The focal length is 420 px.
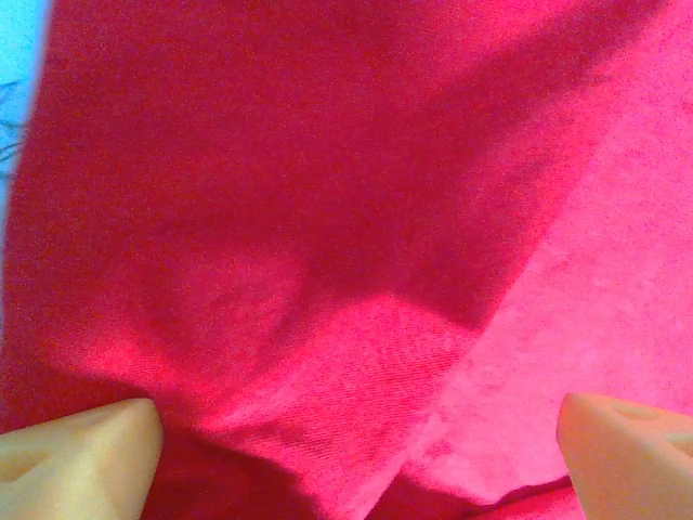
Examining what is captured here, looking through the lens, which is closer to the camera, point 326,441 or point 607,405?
point 607,405

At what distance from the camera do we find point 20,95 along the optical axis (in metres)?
0.071

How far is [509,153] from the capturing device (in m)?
0.111

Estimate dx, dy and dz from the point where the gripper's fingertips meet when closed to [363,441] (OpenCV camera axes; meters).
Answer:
(0.002, 0.013, 0.016)

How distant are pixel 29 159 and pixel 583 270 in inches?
5.73

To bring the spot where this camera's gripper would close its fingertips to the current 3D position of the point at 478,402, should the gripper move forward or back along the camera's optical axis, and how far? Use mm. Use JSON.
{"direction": "forward", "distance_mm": 38}

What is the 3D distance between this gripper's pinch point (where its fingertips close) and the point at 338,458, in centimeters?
2.3

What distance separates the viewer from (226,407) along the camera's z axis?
95 millimetres

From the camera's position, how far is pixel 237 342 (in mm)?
95

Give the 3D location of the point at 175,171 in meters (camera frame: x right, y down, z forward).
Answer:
(-0.036, -0.018, 0.086)

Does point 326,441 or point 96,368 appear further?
point 326,441

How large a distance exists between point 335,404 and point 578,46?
0.376 ft

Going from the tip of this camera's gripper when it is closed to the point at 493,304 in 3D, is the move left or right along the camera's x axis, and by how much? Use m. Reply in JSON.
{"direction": "right", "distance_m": 0.038}

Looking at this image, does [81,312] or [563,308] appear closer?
[81,312]

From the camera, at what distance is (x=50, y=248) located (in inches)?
3.13

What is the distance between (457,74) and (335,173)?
1.57 inches

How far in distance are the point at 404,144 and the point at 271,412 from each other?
2.83 inches

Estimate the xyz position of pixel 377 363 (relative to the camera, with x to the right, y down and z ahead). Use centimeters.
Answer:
(0.7, 2.6, 10.7)

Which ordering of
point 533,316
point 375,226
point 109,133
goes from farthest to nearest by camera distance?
point 533,316
point 375,226
point 109,133

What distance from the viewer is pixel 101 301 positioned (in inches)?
3.30

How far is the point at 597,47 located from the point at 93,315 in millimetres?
141

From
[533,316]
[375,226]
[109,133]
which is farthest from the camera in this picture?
[533,316]

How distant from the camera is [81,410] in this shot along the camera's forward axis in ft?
0.285

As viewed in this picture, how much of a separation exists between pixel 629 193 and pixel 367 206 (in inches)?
3.52

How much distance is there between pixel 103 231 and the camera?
0.083 metres

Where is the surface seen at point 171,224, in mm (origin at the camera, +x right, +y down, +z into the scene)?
(-37, -7, 87)

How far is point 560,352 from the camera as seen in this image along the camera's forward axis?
138mm
